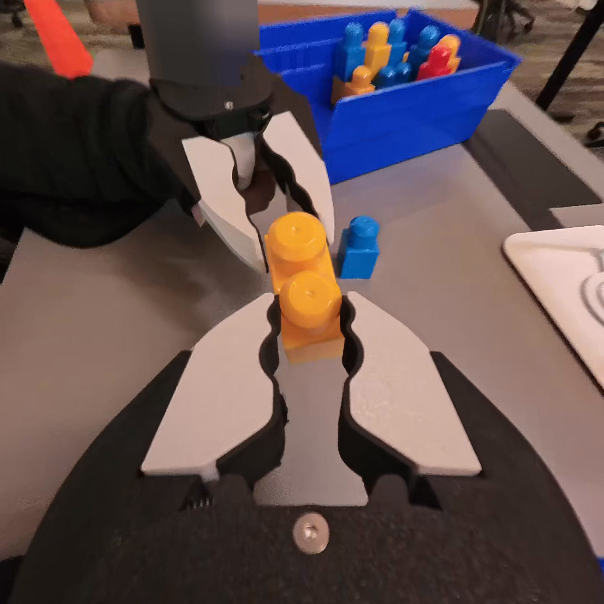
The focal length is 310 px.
quick q: the spot at pixel column 304, row 179 under 8 cm from the cam? Reply YES or NO.
Answer:
NO.
Depth estimate for the spot at pixel column 69, row 272, please. (Unit: centimetres) Round it.
Answer:
30 cm.
Estimate depth: the spot at pixel column 275, row 91. (Unit: centimetres) Round it.
Answer:
21 cm.
Based on this photo, what's the distance between the spot at pixel column 69, row 272 and the spot at pixel column 471, row 474 in centimetres? Round it.
Answer:
36 cm.
Does the spot at pixel column 583, row 96 appear closer to the camera than the spot at pixel column 205, row 428 in this picture? Reply YES or NO.
Answer:
NO.
distance camera the spot at pixel column 471, row 474
(Unit: centimetres) Round it.
Answer:
6 cm.
